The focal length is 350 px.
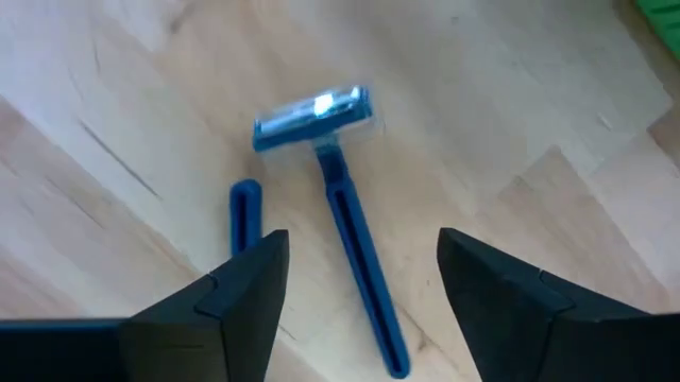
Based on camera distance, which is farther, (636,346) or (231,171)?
(231,171)

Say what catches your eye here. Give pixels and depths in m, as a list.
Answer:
- handle (244, 215): 0.124 m

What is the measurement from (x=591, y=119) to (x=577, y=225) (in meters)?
0.042

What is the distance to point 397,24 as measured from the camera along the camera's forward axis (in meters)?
0.116

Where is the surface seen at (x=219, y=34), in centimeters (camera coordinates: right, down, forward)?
(-3.9, -5.2, 11.2)

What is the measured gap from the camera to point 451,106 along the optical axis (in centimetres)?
12.4

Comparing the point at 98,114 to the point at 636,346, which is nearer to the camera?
the point at 636,346

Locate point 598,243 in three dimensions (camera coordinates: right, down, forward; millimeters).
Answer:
(107, 21, 141)

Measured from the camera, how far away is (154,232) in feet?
0.410

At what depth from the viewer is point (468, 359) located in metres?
0.149

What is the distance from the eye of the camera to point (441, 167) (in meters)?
0.129

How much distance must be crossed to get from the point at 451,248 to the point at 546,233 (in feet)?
0.219

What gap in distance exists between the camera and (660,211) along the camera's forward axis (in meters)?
0.140

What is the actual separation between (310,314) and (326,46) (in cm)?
10.1

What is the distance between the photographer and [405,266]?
0.137 metres

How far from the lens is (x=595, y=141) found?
131 mm

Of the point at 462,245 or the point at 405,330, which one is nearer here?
the point at 462,245

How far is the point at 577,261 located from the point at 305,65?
134 millimetres
